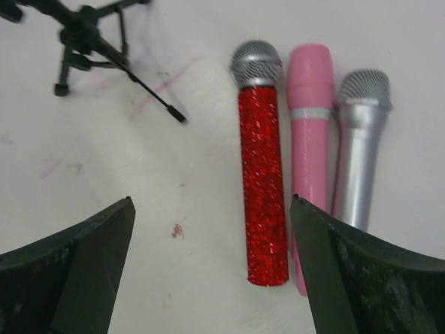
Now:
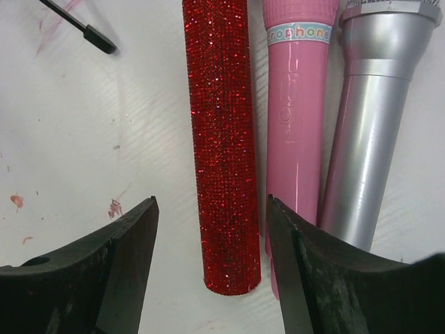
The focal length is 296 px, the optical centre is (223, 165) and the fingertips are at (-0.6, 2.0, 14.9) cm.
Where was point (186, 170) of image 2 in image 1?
[232, 202]
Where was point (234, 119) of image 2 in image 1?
[271, 167]
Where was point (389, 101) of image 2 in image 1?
[367, 154]
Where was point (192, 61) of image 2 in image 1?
[244, 129]
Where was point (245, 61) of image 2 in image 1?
[276, 130]
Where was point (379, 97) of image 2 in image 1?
[361, 152]
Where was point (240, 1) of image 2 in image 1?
[273, 94]
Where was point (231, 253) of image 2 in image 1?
[269, 257]
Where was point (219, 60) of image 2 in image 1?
[262, 129]
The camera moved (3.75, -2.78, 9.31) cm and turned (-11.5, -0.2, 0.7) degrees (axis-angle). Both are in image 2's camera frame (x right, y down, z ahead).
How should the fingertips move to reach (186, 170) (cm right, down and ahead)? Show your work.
Same point in image 1: (232, 202)
Lens distortion: small
With the camera's turn undone = (232, 202) rotated by (11.5, 0.2, -0.7) degrees = (233, 142)
Parallax in x = 233 - 186 = 47 px
Pixels from centre = 233 - 223 = 10 px
Depth = (focal length * move right - pixels from centre * move ahead) / parallax = (296 * 3.75 - 10 * 9.31) / 47 = (1110 - 93.1) / 47 = 1016.9 / 47 = 21.6 cm
Right of the camera = (x - centre x) * depth / focal length = (186 - 223) * 21.6 / 296 = -2.7 cm
Down from the camera = (y - centre y) * depth / focal length = (170 - 165) * 21.6 / 296 = 0.4 cm
From the fingertips = (right, down, depth) - fingertips = (-2.7, 0.4, 21.6) - (-0.6, 2.0, 14.9) = (-2.1, -1.6, 6.7) cm
Is that point where the fingertips would close? no
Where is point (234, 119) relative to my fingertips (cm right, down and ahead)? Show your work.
Same point in image 1: (271, 167)
Lens distortion: small
With the camera's turn undone = (271, 167) rotated by (11.5, 0.2, -0.7) degrees = (273, 106)
Parallax in x = 273 - 234 = 39 px
Pixels from centre = 273 - 223 = 50 px
Depth = (focal length * move right - pixels from centre * move ahead) / parallax = (296 * 3.75 - 50 * 9.31) / 39 = (1110 - 465.5) / 39 = 644.5 / 39 = 16.5 cm
Right of the camera = (x - centre x) * depth / focal length = (234 - 223) * 16.5 / 296 = 0.6 cm
Down from the camera = (y - centre y) * depth / focal length = (119 - 165) * 16.5 / 296 = -2.6 cm
From the fingertips = (right, down, depth) - fingertips = (0.6, -2.6, 16.5) - (-0.6, 2.0, 14.9) = (1.2, -4.6, 1.6) cm
Is that point where the fingertips would close? no
